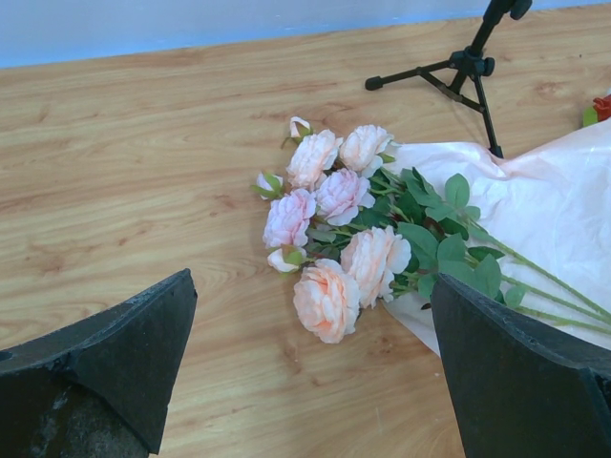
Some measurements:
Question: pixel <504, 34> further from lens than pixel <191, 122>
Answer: yes

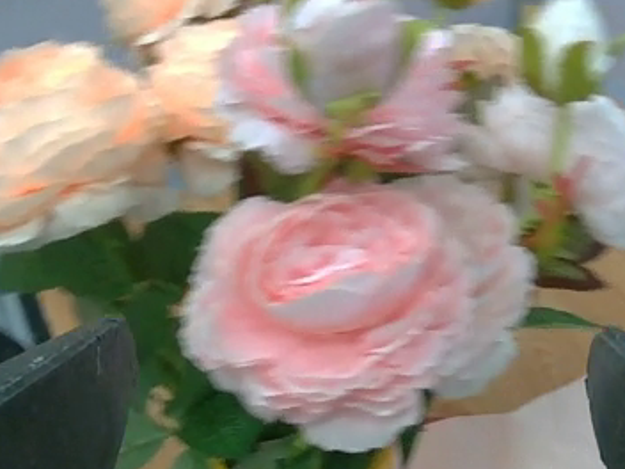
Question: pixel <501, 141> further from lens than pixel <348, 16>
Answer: yes

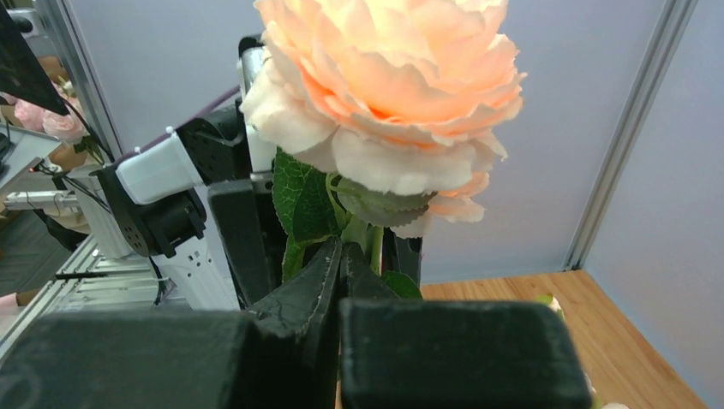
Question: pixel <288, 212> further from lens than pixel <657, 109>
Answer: no

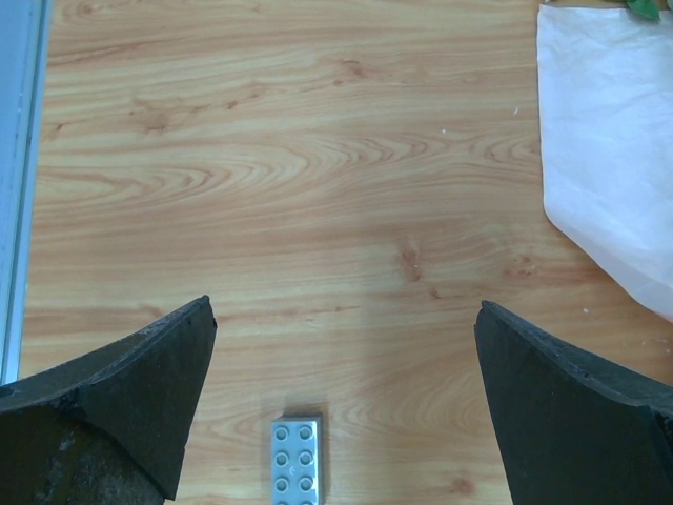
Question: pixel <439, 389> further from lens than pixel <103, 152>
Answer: no

